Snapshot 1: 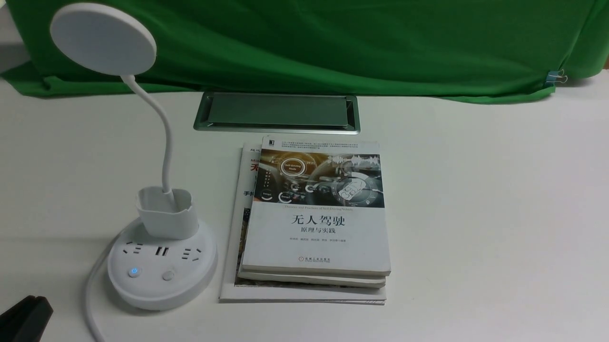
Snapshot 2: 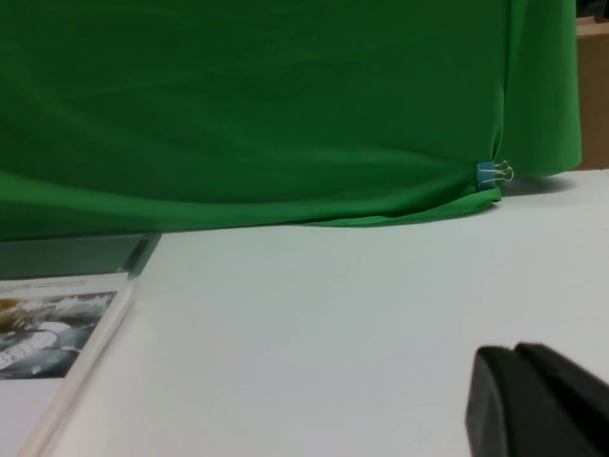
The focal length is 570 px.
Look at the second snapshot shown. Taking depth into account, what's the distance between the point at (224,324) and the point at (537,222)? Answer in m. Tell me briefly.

About 0.348m apart.

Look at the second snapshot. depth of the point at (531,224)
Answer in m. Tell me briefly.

Estimated at 0.607m.

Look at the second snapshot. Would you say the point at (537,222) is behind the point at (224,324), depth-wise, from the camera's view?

yes

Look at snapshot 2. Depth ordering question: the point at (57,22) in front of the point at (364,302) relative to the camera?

no

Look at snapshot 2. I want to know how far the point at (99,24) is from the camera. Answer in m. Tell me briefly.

Close to 0.597m.

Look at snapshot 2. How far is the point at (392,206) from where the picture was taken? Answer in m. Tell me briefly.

Roughly 0.648m.

